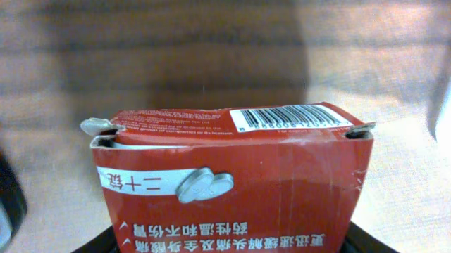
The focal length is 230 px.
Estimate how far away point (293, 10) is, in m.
0.078
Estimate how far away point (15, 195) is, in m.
0.092
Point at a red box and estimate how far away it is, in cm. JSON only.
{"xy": [273, 161], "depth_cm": 5.2}
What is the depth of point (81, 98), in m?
0.082
